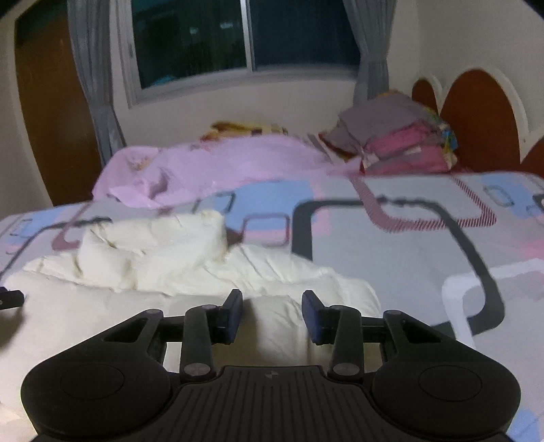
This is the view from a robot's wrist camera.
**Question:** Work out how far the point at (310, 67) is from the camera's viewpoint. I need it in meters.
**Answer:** Around 1.436 meters.

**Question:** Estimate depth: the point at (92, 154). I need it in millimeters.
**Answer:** The camera is 1609 millimeters from the point at (92, 154).

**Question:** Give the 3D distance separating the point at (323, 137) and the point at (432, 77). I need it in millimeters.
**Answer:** ~848 millimeters

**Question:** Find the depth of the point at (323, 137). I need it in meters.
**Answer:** Roughly 1.499 meters from the viewpoint.

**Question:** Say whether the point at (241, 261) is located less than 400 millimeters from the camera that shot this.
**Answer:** Yep

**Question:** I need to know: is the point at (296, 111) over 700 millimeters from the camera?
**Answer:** Yep

